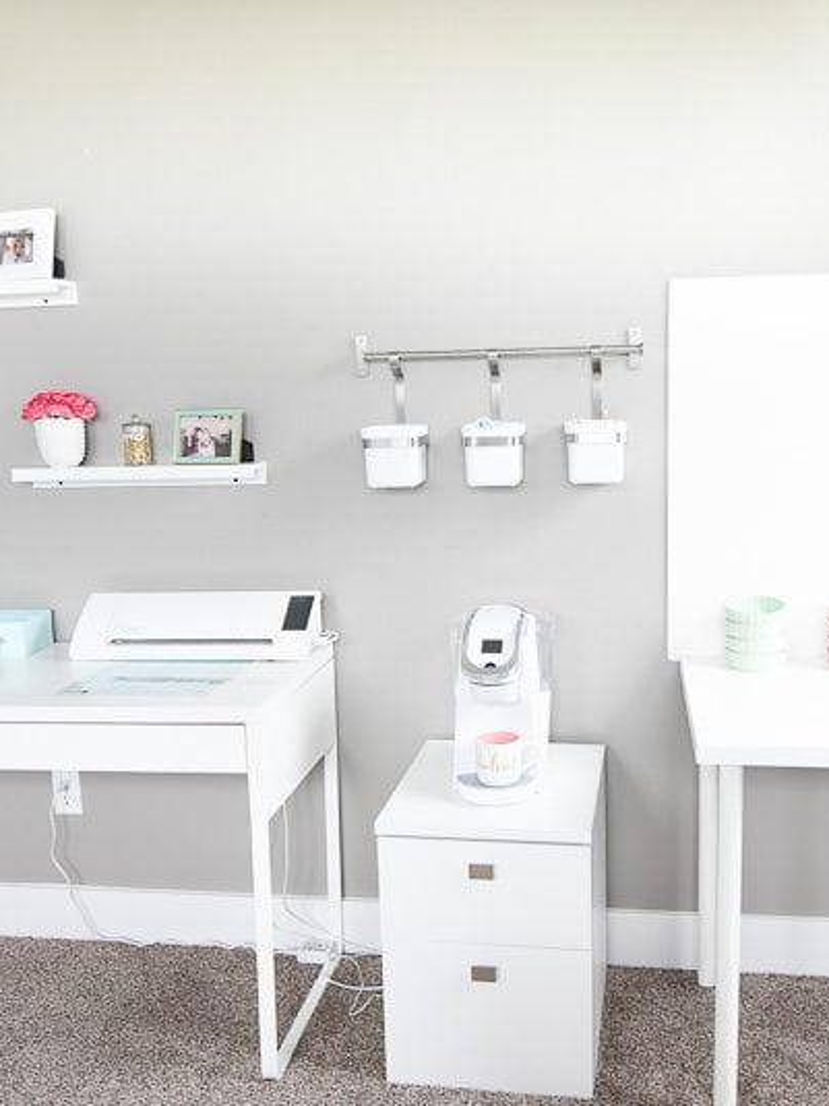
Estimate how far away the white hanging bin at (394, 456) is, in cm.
213.3
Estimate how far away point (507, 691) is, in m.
1.985
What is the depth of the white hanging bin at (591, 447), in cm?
208.4
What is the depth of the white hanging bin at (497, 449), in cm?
210.0
